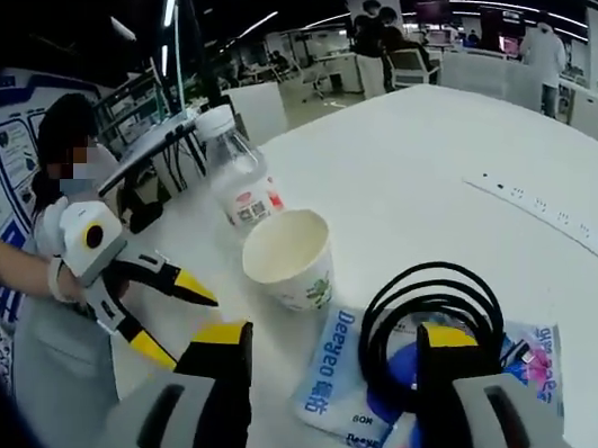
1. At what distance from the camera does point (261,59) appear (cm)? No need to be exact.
About 414 centimeters.
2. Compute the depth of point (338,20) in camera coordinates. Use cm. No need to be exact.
About 342 centimeters.
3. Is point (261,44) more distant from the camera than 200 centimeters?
Yes.
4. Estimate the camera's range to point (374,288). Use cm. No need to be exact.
About 21 centimeters.
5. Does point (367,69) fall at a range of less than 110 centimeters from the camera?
No.
